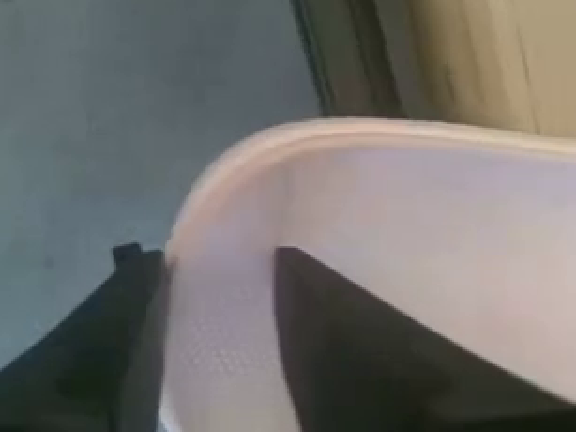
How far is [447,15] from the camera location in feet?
0.430

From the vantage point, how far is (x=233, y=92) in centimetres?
91.8

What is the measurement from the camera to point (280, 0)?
904mm

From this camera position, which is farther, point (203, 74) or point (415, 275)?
point (203, 74)

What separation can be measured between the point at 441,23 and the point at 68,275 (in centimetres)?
89.4

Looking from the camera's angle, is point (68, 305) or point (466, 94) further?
point (68, 305)

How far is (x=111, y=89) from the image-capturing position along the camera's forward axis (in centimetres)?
89.0

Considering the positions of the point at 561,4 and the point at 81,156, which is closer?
the point at 561,4

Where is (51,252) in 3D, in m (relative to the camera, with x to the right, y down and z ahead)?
(-0.374, 0.060, 0.920)

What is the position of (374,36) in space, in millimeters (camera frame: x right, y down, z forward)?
(17, -37, 129)

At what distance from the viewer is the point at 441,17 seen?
131 millimetres

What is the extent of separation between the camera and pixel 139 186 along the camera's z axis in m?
0.922

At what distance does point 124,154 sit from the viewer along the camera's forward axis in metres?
0.911

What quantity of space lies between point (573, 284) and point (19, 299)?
92.9 cm

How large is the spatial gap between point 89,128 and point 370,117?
2.749 feet

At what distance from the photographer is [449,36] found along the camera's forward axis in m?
0.132

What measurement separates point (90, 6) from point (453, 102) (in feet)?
2.802
